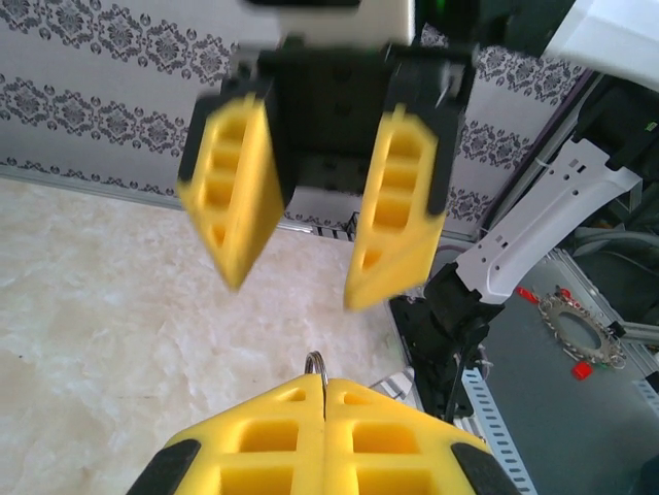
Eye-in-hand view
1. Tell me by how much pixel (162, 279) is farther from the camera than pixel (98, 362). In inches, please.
4.2
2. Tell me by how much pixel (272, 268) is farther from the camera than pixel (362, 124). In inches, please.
17.5
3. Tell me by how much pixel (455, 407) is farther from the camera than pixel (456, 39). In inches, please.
12.3
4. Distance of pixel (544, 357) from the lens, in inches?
26.6
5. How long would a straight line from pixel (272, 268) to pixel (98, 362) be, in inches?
10.4
